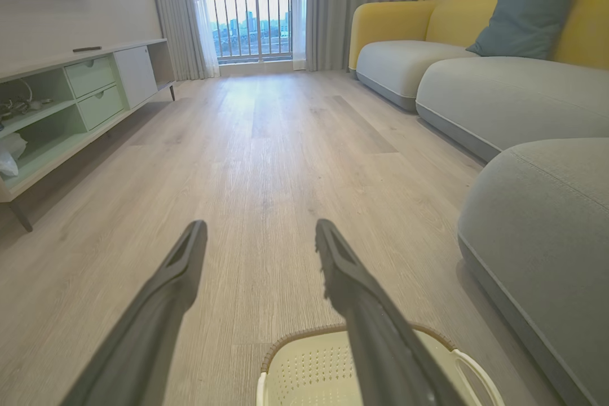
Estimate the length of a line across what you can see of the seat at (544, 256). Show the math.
Physical span ≈ 41.0 cm
Edge pixels: (544, 140), (544, 374)
Span in the image = 374 - 140 = 234 px
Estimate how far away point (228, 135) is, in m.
1.674
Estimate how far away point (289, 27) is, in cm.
336.3
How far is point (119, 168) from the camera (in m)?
1.376
